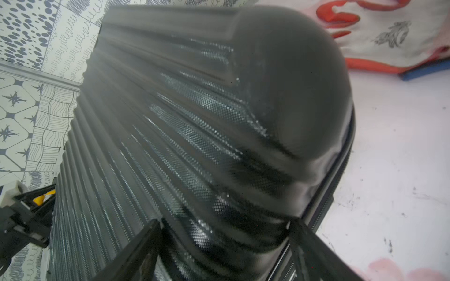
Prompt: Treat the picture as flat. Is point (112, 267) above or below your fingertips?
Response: below

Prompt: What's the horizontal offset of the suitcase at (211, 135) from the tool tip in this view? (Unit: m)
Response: left 0.006 m

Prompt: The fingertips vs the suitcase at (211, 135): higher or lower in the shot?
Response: lower

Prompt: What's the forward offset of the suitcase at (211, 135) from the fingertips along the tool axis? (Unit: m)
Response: 0.008 m

